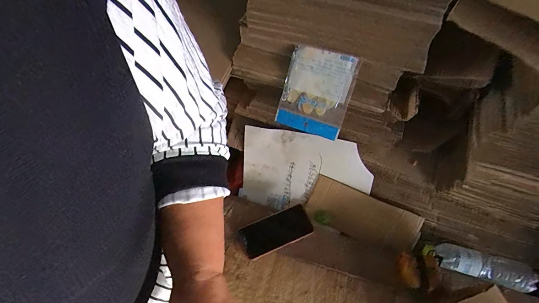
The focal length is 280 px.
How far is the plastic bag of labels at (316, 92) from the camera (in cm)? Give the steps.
Edge pixels: (328, 50), (306, 132)
Real size ≈ 17.4 cm
Size in pixels = √((328 − 306)² + (132 − 50)²) = 85 px
Distance = focal length × real size ÷ size in pixels = 280 × 17.4 ÷ 85 = 57.3 cm
